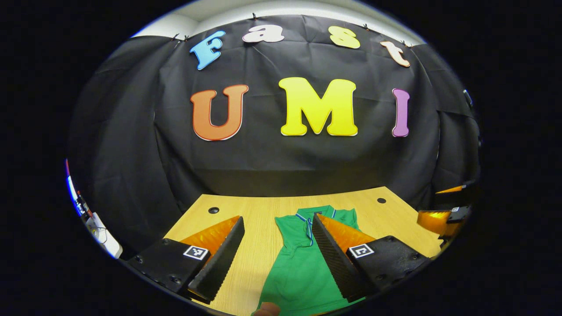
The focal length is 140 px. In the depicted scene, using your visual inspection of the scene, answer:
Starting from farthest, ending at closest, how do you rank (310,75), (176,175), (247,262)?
(176,175) > (310,75) > (247,262)

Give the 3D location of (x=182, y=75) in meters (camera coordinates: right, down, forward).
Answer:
(-0.547, -0.559, 0.499)

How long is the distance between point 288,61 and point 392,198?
0.921m

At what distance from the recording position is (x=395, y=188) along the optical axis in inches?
24.90

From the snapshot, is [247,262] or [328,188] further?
[328,188]

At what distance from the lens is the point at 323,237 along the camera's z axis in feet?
0.338

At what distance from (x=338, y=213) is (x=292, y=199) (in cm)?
23.2

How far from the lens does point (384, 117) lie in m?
0.507

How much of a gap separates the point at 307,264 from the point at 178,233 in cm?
45.4

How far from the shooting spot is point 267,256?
0.315m

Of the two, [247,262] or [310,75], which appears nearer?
[247,262]

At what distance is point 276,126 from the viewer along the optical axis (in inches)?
22.19

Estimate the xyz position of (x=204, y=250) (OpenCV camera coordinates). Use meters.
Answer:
(-0.048, 0.064, 0.063)

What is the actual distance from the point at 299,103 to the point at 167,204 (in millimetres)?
936

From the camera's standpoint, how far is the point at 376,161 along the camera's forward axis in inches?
22.99

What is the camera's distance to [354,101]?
0.511m

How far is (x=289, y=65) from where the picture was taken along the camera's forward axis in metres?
0.487

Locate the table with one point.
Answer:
[263,210]
